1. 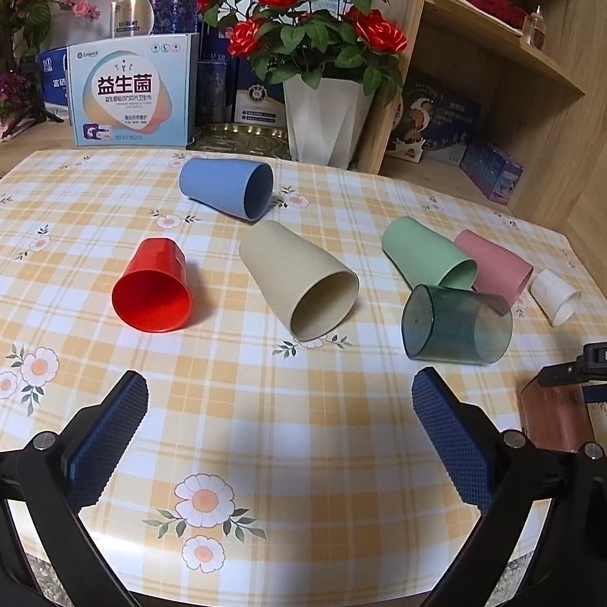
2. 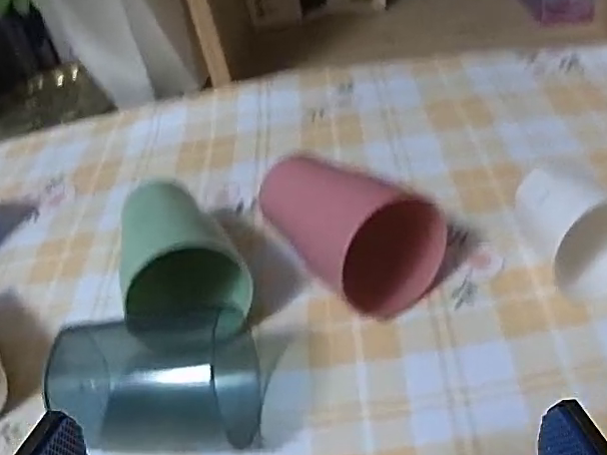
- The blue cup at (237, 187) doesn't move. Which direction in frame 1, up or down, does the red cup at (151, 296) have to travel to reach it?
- up
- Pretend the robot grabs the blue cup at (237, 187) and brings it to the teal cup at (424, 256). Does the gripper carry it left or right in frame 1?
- right
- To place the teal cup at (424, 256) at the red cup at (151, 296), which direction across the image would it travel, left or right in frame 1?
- left
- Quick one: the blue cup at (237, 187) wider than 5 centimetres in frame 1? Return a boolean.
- true
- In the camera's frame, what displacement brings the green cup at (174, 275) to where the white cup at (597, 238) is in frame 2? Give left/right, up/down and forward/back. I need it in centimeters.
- right: 24.2 centimetres / up: 2.1 centimetres / back: 5.3 centimetres
